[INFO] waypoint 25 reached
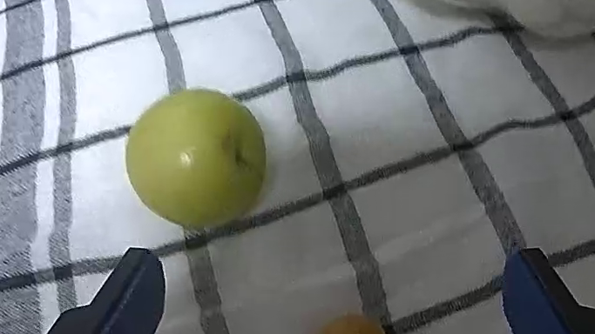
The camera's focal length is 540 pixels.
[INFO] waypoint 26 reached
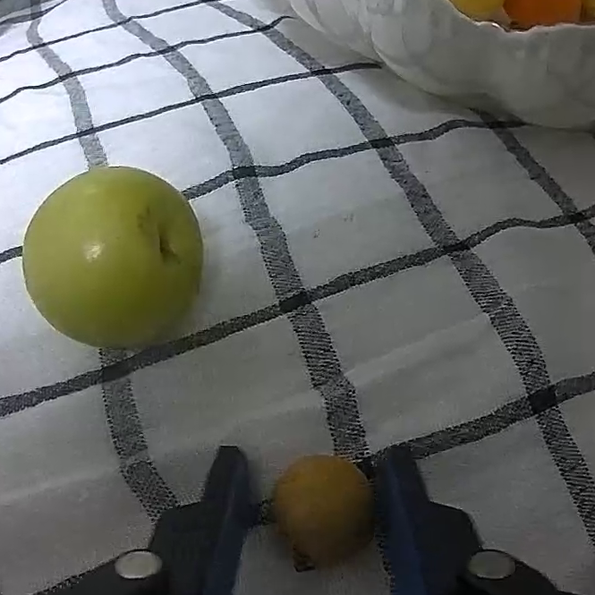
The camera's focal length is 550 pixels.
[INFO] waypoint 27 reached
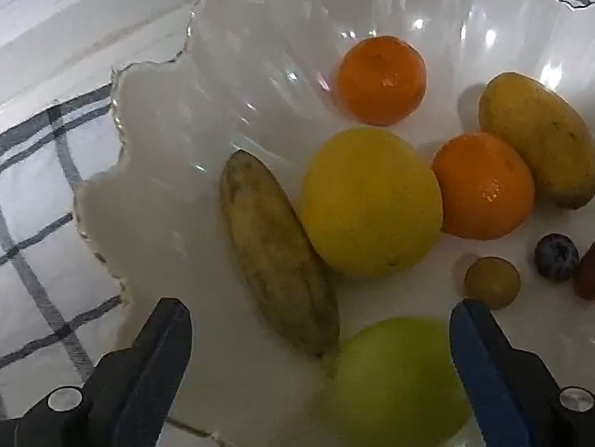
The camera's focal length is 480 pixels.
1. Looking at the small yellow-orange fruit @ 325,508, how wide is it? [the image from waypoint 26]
Looks like 2.2 centimeters.
